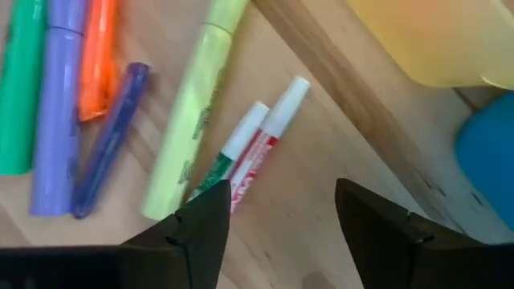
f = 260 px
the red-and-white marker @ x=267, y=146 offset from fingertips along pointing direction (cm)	2.2
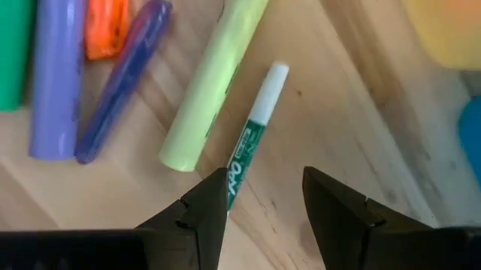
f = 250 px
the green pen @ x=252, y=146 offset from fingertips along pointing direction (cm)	1.6
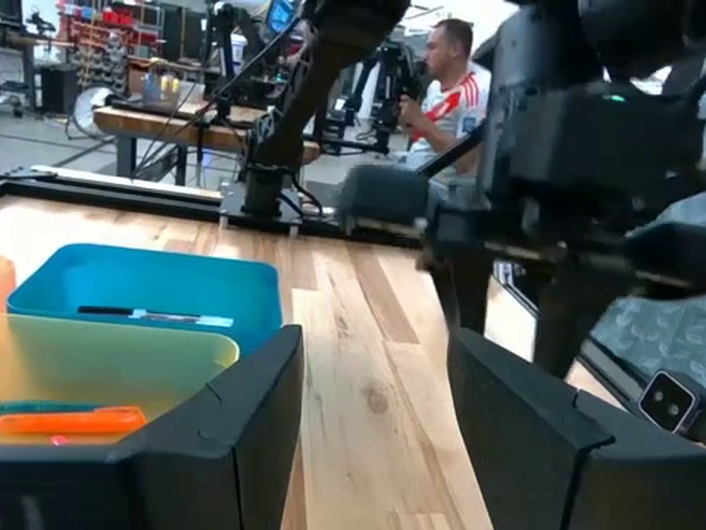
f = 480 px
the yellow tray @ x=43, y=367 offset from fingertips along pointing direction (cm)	16.9
